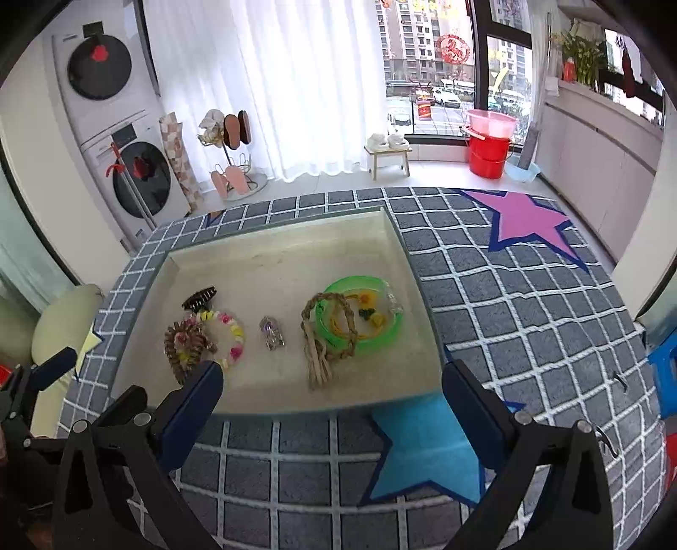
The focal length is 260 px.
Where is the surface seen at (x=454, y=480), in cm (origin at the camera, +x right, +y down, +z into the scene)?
(8.3, 12.9, 12.5)

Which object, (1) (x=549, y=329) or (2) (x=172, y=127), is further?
(2) (x=172, y=127)

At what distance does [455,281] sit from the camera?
0.239m

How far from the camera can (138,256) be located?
37.0cm

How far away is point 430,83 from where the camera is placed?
1.292m

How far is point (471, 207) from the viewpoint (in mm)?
317

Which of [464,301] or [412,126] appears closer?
[464,301]

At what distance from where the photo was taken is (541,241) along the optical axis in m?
0.255

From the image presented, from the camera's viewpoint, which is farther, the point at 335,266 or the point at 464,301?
the point at 335,266

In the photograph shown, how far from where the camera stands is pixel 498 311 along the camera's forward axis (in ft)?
0.675

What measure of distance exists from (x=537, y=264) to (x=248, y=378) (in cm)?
32.7

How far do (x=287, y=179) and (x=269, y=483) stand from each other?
1.910 metres

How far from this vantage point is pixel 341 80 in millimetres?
1229

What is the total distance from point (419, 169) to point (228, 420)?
1848 mm

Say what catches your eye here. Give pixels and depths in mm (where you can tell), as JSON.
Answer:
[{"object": "braided cord", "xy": [324, 339]}, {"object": "coil hair tie", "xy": [184, 345]}, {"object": "shallow tray", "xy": [279, 237], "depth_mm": 297}, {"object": "small silver charm", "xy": [271, 333], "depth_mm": 221}, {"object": "green ring dish", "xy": [360, 311]}, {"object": "desk", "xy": [529, 317], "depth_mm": 193}]

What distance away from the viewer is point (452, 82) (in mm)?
1254

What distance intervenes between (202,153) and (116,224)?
0.912 metres

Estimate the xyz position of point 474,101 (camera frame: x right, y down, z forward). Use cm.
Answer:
(104.2, -136.2, 131.2)
